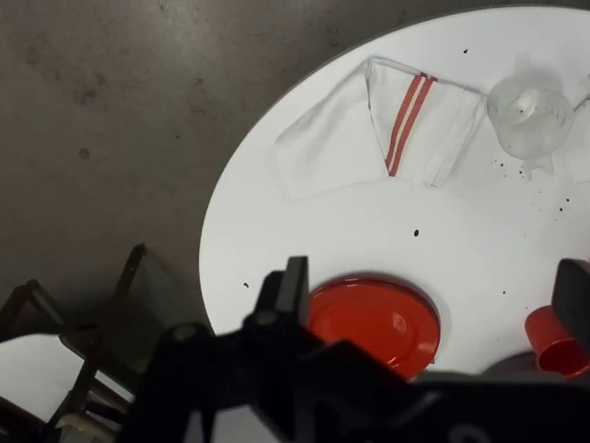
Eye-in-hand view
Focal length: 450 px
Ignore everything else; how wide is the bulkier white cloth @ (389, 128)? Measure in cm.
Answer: The real-world width of the bulkier white cloth @ (389, 128) is close to 16.3 cm.
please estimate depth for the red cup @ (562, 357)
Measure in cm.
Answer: The range from the camera to the red cup @ (562, 357) is 72.2 cm.
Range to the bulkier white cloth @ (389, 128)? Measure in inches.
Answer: The bulkier white cloth @ (389, 128) sits 23.3 in from the camera.
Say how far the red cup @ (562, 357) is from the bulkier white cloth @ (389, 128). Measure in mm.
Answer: The distance from the red cup @ (562, 357) to the bulkier white cloth @ (389, 128) is 464 mm.
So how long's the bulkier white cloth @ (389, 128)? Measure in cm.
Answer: The maximum extent of the bulkier white cloth @ (389, 128) is roughly 26.5 cm.
